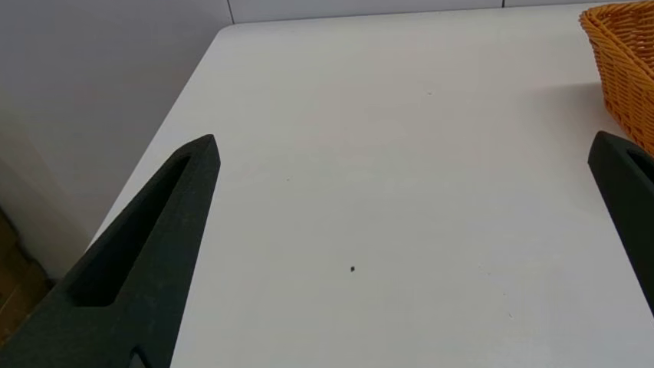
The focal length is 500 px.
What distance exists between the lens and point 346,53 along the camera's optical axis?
2.029 feet

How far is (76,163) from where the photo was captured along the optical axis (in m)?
0.906

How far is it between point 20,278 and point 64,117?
0.401m

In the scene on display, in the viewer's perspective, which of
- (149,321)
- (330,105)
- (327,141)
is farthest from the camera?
(330,105)

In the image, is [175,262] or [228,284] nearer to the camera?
[175,262]

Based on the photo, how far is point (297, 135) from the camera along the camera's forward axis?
0.500 metres

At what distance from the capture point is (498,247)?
0.365 m

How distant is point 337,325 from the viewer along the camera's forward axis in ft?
1.100

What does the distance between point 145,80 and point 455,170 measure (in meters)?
0.546

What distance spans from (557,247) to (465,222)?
0.071m

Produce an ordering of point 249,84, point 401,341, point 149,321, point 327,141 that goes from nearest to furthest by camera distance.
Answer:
point 149,321
point 401,341
point 327,141
point 249,84

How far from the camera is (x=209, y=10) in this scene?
705 millimetres

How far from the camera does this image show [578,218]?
1.239 ft

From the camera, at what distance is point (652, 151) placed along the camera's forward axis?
0.405 meters

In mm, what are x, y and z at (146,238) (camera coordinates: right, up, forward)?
(-33, -10, 95)

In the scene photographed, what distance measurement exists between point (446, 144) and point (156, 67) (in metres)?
0.498

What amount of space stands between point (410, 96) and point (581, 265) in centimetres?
25.8

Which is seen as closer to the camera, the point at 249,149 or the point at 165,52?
the point at 249,149

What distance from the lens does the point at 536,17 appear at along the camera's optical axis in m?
0.643

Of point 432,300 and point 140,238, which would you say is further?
point 432,300

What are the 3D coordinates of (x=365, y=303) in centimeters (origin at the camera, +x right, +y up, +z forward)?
(2.7, -8.3, 34.5)

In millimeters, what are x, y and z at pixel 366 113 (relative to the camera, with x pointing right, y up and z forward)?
(43, 74, 515)

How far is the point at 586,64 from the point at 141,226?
1.900ft
